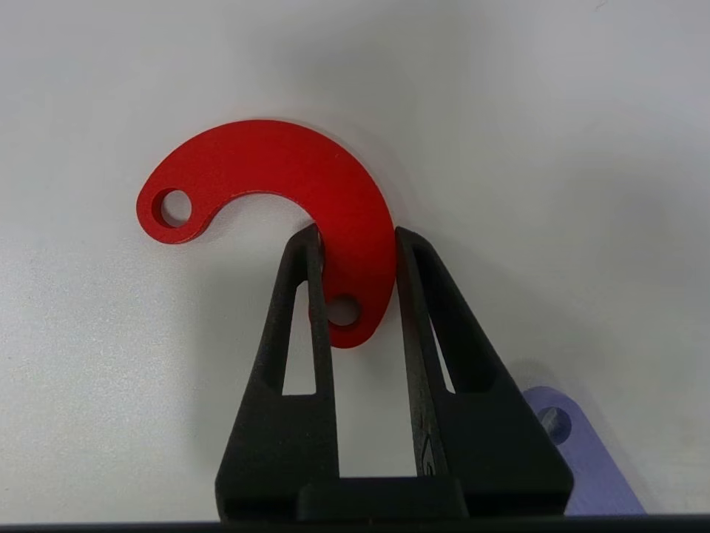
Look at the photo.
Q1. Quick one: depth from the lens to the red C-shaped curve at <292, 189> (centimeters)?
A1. 11.3 centimeters

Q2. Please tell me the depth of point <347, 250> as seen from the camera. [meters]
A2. 0.116 meters

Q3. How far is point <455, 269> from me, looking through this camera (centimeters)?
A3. 13.0 centimeters

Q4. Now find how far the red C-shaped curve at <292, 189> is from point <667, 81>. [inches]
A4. 4.2 inches

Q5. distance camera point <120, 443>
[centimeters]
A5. 12.3 centimeters

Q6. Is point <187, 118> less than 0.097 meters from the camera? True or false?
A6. false

